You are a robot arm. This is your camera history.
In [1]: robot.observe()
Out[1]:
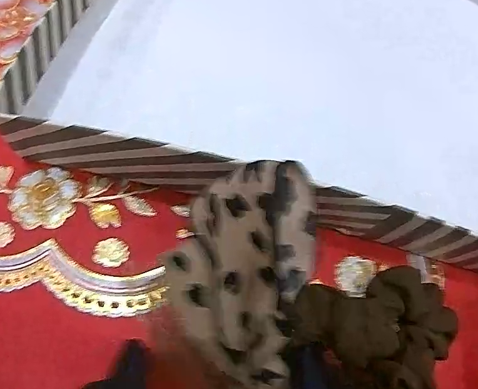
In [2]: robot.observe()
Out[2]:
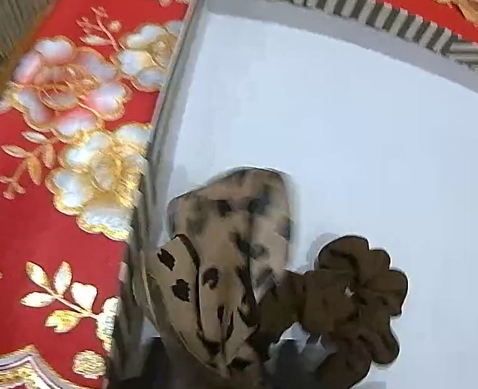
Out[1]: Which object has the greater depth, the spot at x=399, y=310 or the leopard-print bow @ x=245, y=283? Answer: My answer is the spot at x=399, y=310.
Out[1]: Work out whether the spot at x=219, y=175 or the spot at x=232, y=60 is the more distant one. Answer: The spot at x=232, y=60 is more distant.
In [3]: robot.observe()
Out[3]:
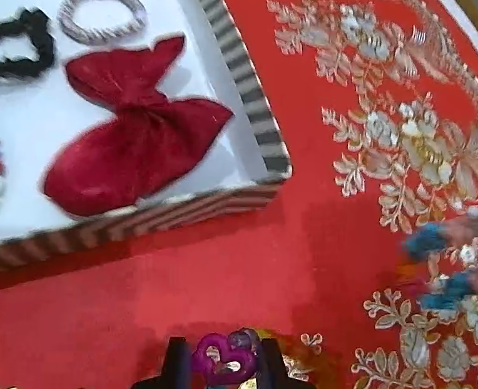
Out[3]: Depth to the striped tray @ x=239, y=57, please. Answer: 18.6 centimeters.
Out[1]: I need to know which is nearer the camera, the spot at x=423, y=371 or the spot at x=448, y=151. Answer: That would be the spot at x=423, y=371.
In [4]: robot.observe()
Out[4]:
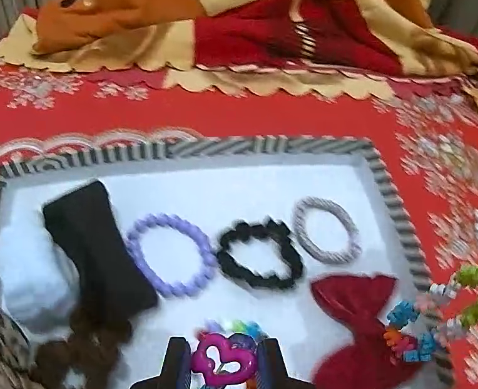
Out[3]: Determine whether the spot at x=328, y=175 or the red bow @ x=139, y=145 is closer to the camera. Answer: That's the red bow @ x=139, y=145.
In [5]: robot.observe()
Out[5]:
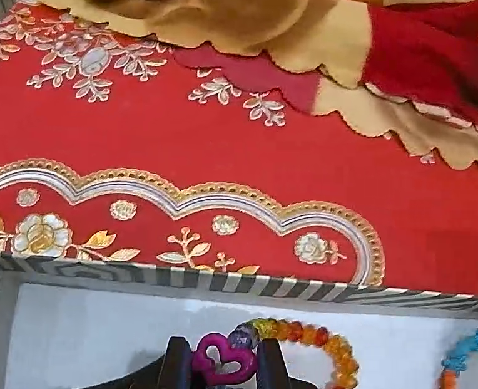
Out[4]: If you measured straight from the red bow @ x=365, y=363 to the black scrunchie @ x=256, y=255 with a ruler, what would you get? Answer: That's roughly 11.7 centimeters.
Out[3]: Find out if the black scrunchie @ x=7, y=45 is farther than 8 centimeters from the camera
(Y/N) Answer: Y.
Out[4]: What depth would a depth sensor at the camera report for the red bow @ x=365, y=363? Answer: The depth is 23.7 centimeters.
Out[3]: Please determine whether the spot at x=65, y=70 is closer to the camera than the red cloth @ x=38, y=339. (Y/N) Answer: N.
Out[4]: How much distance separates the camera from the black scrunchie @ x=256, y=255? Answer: 29.7 centimeters from the camera.
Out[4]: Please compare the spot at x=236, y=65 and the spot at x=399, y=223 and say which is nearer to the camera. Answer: Should be the spot at x=399, y=223.
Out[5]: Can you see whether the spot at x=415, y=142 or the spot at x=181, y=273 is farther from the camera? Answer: The spot at x=415, y=142 is farther.
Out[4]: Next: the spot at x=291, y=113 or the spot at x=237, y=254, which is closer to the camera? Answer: The spot at x=237, y=254 is closer to the camera.
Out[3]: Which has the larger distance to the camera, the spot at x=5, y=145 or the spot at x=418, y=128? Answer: I think the spot at x=418, y=128.
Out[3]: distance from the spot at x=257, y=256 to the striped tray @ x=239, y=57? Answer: Just about 9.9 centimeters.
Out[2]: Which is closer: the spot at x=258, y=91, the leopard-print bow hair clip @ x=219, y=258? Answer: Looks like the leopard-print bow hair clip @ x=219, y=258.
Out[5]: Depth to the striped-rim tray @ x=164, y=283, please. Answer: About 14.5 centimeters.
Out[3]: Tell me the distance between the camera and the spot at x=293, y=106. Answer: Approximately 22.9 centimeters.
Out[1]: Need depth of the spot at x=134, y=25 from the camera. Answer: Looks like 18.6 centimeters.
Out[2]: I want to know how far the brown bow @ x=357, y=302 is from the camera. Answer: The brown bow @ x=357, y=302 sits about 13.6 centimeters away.
